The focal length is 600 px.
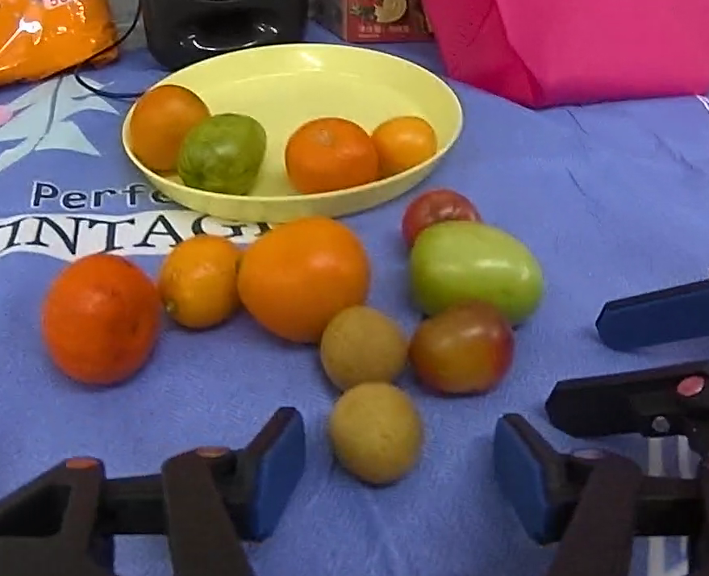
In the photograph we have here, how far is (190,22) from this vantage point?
1.288 feet

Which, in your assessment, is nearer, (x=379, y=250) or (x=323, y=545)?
(x=323, y=545)

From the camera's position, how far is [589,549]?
0.07 meters

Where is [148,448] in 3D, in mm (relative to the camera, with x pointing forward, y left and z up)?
(164, 60, -46)

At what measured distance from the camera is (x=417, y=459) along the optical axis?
15.4cm

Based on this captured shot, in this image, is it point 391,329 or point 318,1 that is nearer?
point 391,329

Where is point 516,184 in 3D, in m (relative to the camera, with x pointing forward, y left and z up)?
(0.294, -0.082, 0.052)

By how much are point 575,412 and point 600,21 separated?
332 mm

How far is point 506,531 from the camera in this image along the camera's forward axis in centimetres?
14.5

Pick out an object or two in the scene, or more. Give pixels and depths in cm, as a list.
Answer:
- yellow plate (320, 72): 38.1 cm
- green tomato (475, 271): 19.3 cm

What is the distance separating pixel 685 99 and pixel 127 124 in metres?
0.42

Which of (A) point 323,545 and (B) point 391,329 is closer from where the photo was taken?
(A) point 323,545

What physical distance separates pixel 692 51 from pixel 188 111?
0.41m

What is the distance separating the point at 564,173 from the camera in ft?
1.00

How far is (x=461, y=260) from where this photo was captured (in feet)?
0.64

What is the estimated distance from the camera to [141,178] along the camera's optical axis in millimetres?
291

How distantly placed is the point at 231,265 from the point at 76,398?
0.07 meters

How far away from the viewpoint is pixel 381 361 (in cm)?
17.2
